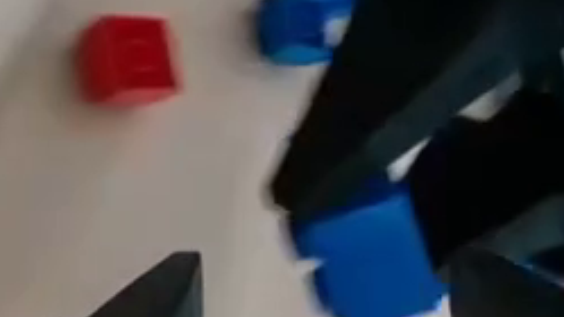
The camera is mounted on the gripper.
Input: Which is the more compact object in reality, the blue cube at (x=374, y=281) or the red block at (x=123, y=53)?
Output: blue cube
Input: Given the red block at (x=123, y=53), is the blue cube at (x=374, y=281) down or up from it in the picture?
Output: down
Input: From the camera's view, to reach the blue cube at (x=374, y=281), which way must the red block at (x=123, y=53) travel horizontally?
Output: right
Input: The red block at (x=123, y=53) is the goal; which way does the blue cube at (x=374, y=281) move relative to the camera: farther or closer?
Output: farther
